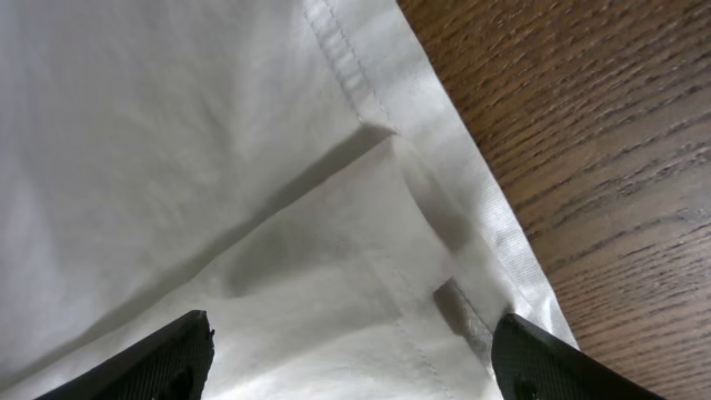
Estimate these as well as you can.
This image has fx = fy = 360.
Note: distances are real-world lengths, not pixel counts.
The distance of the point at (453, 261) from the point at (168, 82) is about 0.10 metres.
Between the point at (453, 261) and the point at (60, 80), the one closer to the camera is the point at (453, 261).
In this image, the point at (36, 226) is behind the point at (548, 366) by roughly 0.07 metres.
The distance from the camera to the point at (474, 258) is 0.10 metres.
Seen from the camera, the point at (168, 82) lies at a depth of 0.11 metres.
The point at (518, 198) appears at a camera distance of 0.09 metres.
